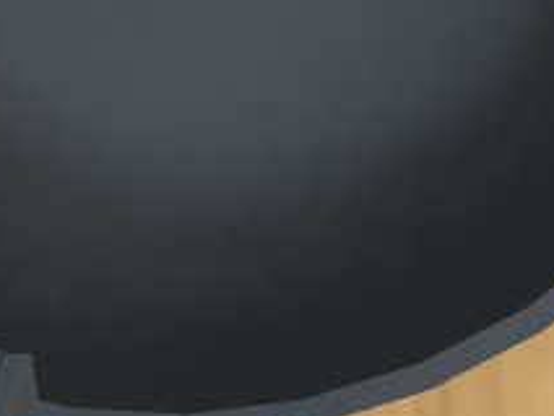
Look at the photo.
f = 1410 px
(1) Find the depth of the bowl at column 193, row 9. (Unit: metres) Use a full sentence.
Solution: The range from the camera to the bowl at column 193, row 9 is 0.202 meters.
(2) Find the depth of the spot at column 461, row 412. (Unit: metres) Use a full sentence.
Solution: The range from the camera to the spot at column 461, row 412 is 0.193 meters.
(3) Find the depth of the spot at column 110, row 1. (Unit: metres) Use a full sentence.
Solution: The range from the camera to the spot at column 110, row 1 is 0.204 meters.
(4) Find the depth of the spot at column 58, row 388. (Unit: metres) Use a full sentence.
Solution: The range from the camera to the spot at column 58, row 388 is 0.160 meters.
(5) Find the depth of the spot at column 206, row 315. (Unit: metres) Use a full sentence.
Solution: The range from the camera to the spot at column 206, row 315 is 0.176 meters.
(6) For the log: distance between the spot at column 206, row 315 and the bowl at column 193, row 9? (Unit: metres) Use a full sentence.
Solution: The real-world distance between the spot at column 206, row 315 and the bowl at column 193, row 9 is approximately 0.049 meters.
